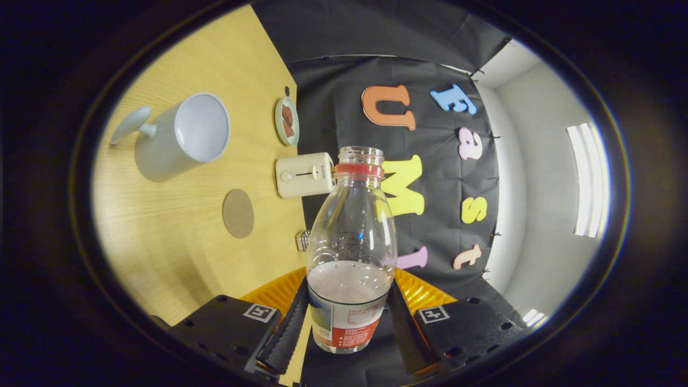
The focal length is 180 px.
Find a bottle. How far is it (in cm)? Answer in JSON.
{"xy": [352, 241], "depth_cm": 9.5}
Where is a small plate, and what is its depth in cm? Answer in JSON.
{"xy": [285, 104], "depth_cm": 48.7}
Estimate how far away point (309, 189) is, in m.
0.440
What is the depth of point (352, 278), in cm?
9.2
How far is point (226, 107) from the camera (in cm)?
22.4
